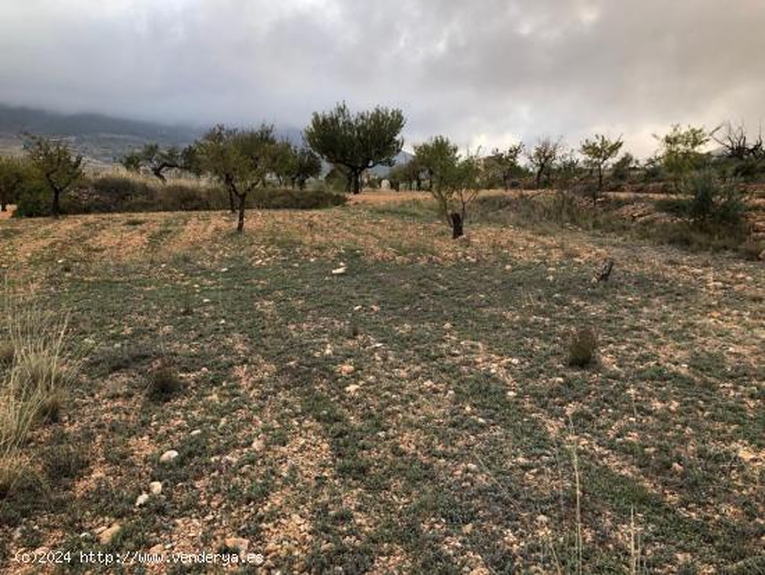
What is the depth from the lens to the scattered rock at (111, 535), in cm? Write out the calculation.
Opposite edges: (118, 523), (99, 543)
Real span across the view ≈ 17.2 cm
Span in the image = √((118 − 99)² + (543 − 523)²) = 28 px
Focal length ≈ 530 px
Distance = focal length × real span / span in the image = 530 × 17.2 / 28 = 325.6 cm
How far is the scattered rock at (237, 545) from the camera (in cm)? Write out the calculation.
Opposite edges: (224, 541), (249, 546)
Real span across the view ≈ 15.2 cm
Span in the image = √((249 − 224)² + (546 − 541)²) = 25 px
Distance = focal length × real span / span in the image = 530 × 15.2 / 25 = 322.2 cm
